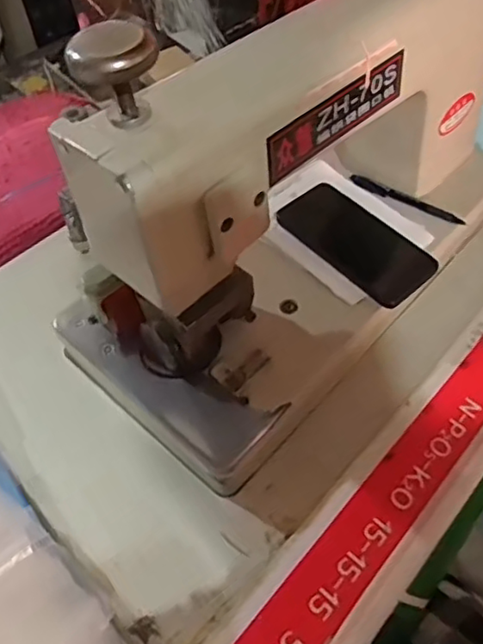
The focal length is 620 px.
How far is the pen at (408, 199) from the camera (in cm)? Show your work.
Edge pixels: (350, 177), (464, 225)
True size across the view ≈ 14.0 cm
Size in pixels = √((464 - 350)² + (225 - 177)²) = 124 px
Depth = focal length · true size / size in pixels = 620 · 14.0 / 124 = 70.0 cm
